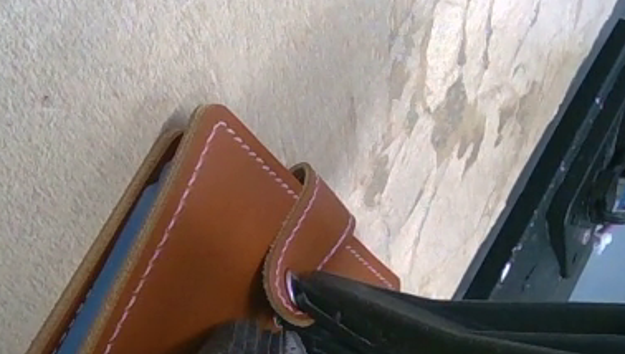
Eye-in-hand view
Given the point at (30, 101) and the point at (310, 2), the farther one from the lens is the point at (310, 2).
Given the point at (389, 154) and the point at (293, 237), the farther one from the lens is the point at (389, 154).
Given the point at (32, 114) and the point at (197, 316), the farther one from the lens is the point at (197, 316).
The camera's distance to the point at (463, 330) comes out to 14 centimetres.
The distance from the point at (310, 2) to the point at (197, 316) is 7 centimetres.
